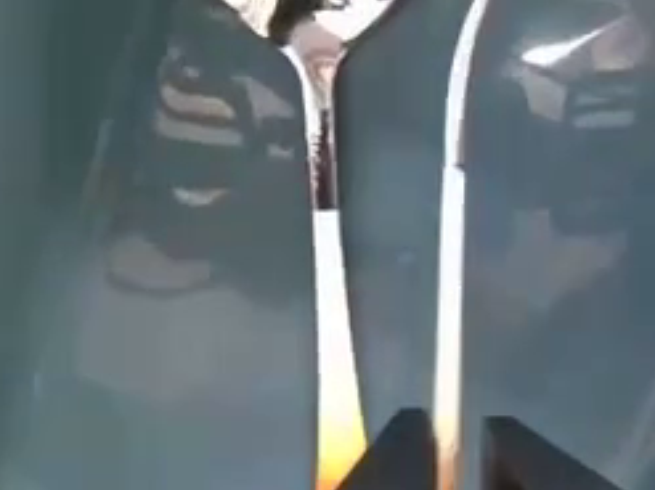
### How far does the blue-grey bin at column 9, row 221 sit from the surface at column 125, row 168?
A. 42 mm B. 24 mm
B

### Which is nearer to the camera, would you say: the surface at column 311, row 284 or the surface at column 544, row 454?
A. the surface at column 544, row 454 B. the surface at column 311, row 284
A

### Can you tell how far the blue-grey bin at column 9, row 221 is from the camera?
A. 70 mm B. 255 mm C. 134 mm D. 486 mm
C

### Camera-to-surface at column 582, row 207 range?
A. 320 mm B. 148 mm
B

